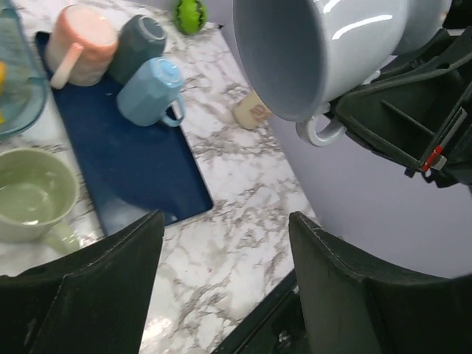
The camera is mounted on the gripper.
**Suppose the teal handle @ (x=167, y=121) gets carried past the light green mug @ (x=38, y=186) to its far side. Would it go left or right across the image?**
left

**Of the statements the light green mug @ (x=38, y=186) is nearer or the teal handle @ (x=167, y=121) is nearer, regarding closeness to the lens, which one is an error?**
the teal handle is nearer

**To move the light green mug @ (x=38, y=186) away from the middle of the image, do I slide it left or right?**
left

